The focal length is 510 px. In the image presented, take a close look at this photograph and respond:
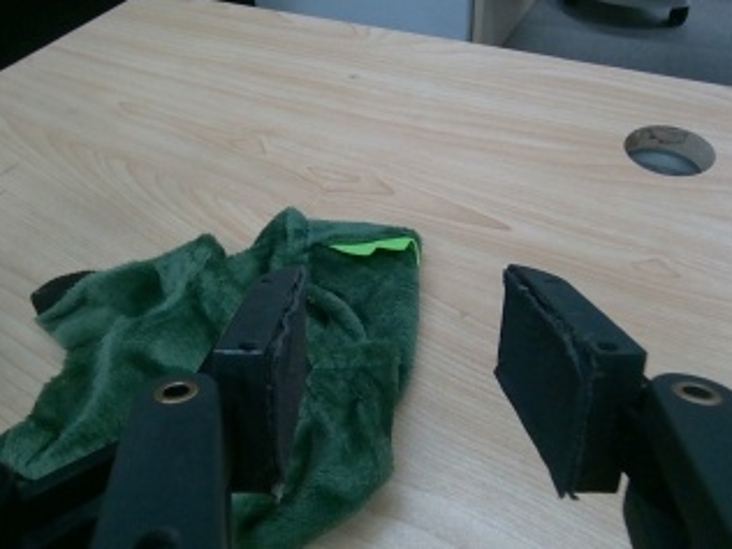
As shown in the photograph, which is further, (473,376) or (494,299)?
(494,299)

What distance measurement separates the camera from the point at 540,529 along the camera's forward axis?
0.18 m

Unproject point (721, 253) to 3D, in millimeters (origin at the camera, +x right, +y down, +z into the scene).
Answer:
(176, -10, 249)

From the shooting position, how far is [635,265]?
250 mm

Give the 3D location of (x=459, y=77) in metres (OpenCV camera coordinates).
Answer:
(0.070, -0.148, 0.377)

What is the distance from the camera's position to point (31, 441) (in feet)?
0.63

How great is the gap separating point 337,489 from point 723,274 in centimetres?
20.8

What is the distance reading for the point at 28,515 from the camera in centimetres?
5.8

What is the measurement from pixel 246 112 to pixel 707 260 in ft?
1.02

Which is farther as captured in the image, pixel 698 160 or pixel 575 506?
pixel 698 160

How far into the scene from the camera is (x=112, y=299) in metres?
0.23

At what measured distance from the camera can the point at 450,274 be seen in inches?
10.17

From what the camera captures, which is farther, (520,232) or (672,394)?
(520,232)

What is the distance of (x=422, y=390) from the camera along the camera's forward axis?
219mm

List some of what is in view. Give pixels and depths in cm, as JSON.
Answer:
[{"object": "garment", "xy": [160, 332], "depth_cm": 22.5}, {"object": "lime tag", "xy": [376, 249], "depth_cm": 24.7}]

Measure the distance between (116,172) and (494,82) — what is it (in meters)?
0.28

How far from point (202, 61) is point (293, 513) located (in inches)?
15.62

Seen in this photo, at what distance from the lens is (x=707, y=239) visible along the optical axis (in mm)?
255
